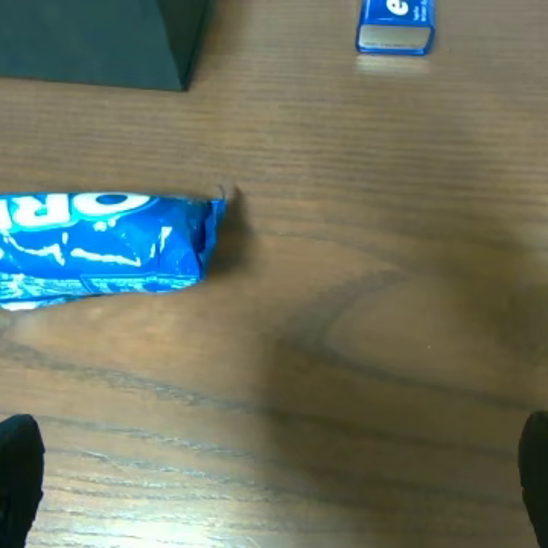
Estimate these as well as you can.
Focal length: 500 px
A hand reaching in from which edge of the photo is more likely to knock the small blue packet @ (x=395, y=31), right or left?
Answer:
Right.
Which side of the small blue packet @ (x=395, y=31) would I tap, right or left as seen in the image, to move it farther from the blue snack packet @ (x=15, y=251)?
Answer:
Left.
Would nudging the blue snack packet @ (x=15, y=251) a little to the right in the camera's view make the gap between the blue snack packet @ (x=15, y=251) and the gripper larger or smaller?
Answer:
Smaller.
